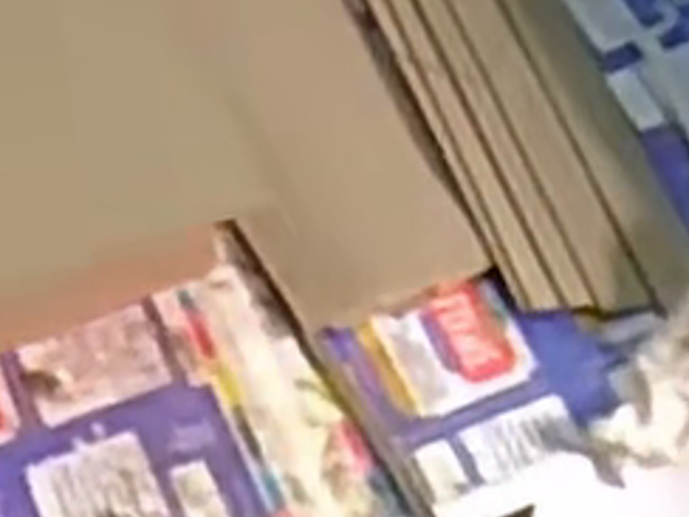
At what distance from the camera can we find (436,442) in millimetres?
516

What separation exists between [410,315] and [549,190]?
2.36 inches

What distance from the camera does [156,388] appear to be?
53.4 cm

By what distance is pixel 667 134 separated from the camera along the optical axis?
57.7cm

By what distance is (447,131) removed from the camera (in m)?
0.574

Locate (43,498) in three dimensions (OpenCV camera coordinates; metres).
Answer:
(-0.079, 0.064, 0.513)

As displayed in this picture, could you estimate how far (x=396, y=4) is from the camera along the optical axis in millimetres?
606

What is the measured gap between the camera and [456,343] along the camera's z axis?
0.534m

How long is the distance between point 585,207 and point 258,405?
0.115 metres

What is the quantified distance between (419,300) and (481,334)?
2.2 cm

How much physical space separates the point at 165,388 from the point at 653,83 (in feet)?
0.598

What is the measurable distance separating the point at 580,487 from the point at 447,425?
1.65 inches

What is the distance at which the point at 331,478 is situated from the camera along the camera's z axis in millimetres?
512

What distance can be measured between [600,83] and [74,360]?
0.185 meters

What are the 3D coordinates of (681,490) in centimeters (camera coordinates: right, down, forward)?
(9.0, 6.2, 49.8)

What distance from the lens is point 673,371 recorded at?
0.516m

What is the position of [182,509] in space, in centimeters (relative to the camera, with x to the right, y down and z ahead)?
(-4.3, 6.7, 50.9)

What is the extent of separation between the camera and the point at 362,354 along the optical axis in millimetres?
533
